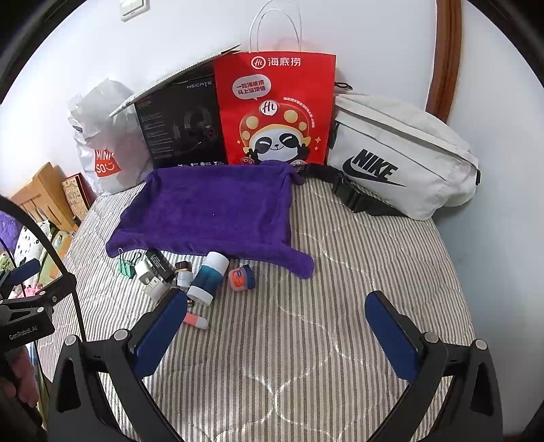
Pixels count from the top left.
How far off is the striped bedcover seen at x=340, y=272 from whoever took this picture? A rough figure will do. Tell me briefly.
Approximately 31 cm.
Which has the lower depth value, the spot at pixel x=204, y=371 or the spot at pixel x=233, y=101? Answer in a sentence.
The spot at pixel x=204, y=371 is closer to the camera.
Can you tell me which is farther away, the spot at pixel x=114, y=304 or the spot at pixel x=101, y=238? Tell me briefly.
Probably the spot at pixel x=101, y=238.
Find the distance between the spot at pixel x=162, y=258 and the camera. A rough figure will do. Answer in a sentence.
It's about 32 cm away.
How far into the scene is the spot at pixel x=287, y=311, counting from the camera? A rough figure will do. Tell me briefly.
Estimated at 27 cm.
Is the spot at pixel x=287, y=109 in excess of 60 cm from the lens? (yes/no)
No.
How long would a straight line from the striped bedcover seen at x=340, y=272 to the spot at pixel x=287, y=311 be? A rough figure will do. Tell me briefly.
About 10 cm.
Tell me the distance between the spot at pixel x=101, y=238 and the spot at pixel x=114, y=304. A rough figure will do. Answer in a sentence.
It's about 20 cm.
